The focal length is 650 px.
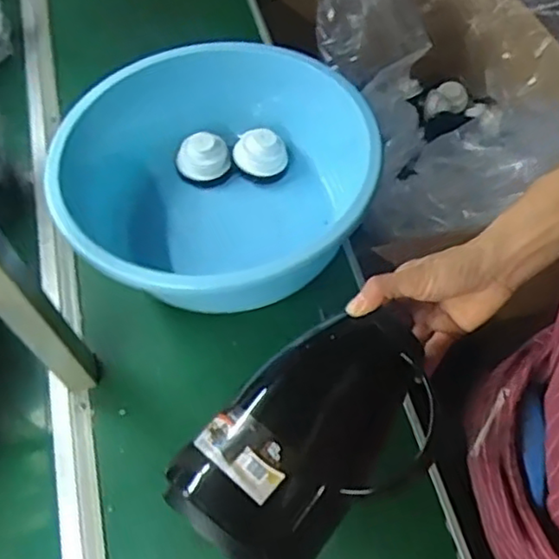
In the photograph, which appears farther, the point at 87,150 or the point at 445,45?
the point at 445,45

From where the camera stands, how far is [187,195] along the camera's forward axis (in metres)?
0.850

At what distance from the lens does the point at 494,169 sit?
0.801 m

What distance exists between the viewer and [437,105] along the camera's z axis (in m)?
1.228

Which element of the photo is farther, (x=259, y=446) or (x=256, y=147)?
(x=256, y=147)

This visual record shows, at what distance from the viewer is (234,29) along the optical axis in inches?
77.71

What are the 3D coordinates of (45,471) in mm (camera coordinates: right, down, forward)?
(-277, 229, 810)

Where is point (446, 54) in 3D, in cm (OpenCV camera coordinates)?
(32.1, -42.9, 123.0)

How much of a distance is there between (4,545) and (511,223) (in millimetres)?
649

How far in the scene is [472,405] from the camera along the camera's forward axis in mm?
724

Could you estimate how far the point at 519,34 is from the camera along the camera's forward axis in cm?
104.6

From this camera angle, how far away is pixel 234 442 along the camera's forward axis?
46.6 centimetres

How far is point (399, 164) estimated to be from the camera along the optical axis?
3.340 feet

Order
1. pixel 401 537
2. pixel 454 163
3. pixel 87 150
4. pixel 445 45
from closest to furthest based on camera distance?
pixel 401 537 → pixel 87 150 → pixel 454 163 → pixel 445 45

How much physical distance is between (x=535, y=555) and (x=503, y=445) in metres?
0.081

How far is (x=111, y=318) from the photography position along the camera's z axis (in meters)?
0.785

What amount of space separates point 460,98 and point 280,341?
73.5 centimetres

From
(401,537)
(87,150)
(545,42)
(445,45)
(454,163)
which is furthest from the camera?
(445,45)

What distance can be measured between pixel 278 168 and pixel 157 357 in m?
0.287

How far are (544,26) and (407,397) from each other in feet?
2.519

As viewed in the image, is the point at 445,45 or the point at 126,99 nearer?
the point at 126,99

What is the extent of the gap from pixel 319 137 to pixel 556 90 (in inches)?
17.22

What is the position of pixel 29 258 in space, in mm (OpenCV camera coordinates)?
(-335, -29, 925)
